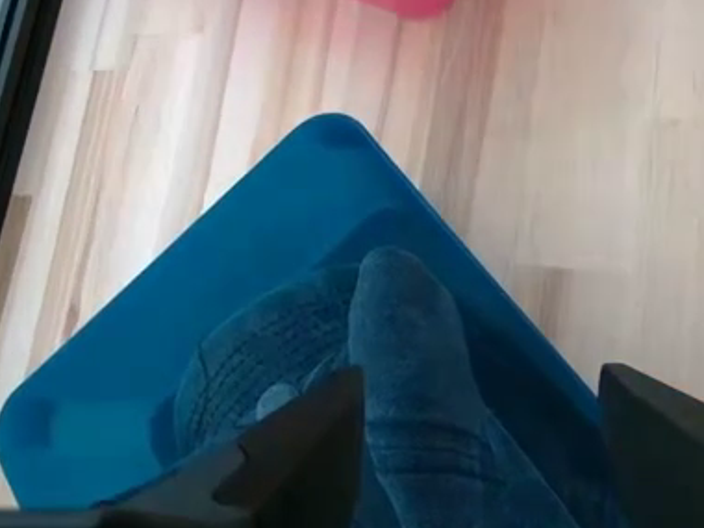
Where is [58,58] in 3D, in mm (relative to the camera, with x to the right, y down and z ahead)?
(-171, -121, 384)

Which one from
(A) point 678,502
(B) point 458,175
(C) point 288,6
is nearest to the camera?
(A) point 678,502

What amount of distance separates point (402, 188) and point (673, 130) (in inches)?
4.43

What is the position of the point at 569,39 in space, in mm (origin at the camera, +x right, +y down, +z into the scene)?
(96, -99, 258)

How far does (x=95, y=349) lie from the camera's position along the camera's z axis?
25.9 cm

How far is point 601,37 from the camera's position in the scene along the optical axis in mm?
252

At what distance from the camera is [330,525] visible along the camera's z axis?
0.270 ft

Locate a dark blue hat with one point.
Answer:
(388,352)

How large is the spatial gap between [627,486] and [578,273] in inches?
6.15

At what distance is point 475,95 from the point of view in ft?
0.89

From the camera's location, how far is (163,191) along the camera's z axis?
32.6cm

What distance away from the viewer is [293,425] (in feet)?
0.26

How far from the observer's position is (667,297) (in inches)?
8.51

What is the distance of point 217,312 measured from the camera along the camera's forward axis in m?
0.27

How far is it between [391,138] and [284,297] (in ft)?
0.29

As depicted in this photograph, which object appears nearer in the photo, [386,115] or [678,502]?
[678,502]

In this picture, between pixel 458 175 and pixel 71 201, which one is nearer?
pixel 458 175

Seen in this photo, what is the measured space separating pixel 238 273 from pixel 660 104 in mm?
190
